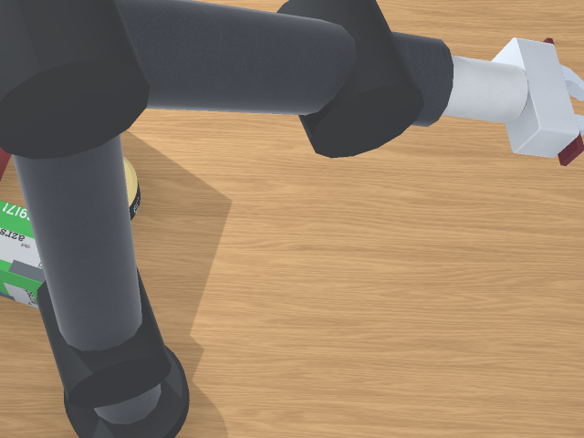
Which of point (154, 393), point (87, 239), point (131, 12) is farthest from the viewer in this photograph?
point (154, 393)

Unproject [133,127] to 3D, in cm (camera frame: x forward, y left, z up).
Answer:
(128.7, 16.0, 9.2)

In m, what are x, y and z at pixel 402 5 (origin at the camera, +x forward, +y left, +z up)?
(1.352, -0.117, 0.227)

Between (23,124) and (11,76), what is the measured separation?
3.4 cm

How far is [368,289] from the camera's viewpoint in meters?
1.21

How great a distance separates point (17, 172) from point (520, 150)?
0.38 meters

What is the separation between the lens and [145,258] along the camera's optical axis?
1.22 m

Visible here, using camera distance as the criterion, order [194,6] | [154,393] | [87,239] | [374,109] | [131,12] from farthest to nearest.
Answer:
[154,393]
[374,109]
[87,239]
[194,6]
[131,12]

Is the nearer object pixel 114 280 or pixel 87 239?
pixel 87 239

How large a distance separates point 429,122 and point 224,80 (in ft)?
0.70

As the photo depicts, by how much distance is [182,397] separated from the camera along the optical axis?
44.23 inches

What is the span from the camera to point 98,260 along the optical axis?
824mm

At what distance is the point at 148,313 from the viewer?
38.97 inches

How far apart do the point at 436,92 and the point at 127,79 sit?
307 millimetres

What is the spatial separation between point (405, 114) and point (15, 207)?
444 millimetres

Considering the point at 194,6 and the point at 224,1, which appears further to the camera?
the point at 224,1

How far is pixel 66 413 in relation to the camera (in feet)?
3.78

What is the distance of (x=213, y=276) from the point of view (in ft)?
3.98

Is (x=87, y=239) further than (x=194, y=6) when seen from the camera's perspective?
Yes

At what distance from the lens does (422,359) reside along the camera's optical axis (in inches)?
46.23

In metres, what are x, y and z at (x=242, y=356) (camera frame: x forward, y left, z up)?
(1.177, 0.046, -0.127)

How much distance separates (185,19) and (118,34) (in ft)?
0.26

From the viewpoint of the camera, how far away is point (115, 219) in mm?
796
